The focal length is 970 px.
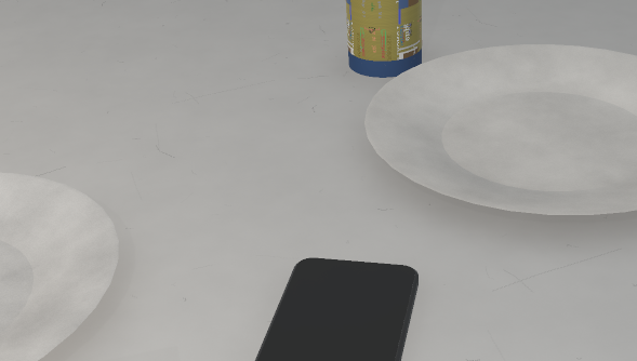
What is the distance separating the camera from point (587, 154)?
0.679 metres

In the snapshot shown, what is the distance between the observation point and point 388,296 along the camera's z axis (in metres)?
0.545

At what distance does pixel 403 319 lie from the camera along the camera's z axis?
0.526 m

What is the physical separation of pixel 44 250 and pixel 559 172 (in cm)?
34.4

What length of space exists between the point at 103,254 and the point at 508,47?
1.302ft

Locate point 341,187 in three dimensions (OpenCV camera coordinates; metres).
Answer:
(0.016, 0.005, 0.667)

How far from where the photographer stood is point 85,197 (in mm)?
637

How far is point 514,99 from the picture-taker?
2.490 ft

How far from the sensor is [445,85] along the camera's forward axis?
0.770 meters

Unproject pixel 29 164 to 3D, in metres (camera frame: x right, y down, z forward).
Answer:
(-0.215, -0.012, 0.722)

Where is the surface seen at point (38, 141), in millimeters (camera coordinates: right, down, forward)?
(-218, -31, 755)

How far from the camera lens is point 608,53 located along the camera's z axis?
2.575 ft

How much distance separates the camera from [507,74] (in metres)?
0.785

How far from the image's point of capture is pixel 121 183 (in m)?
0.691
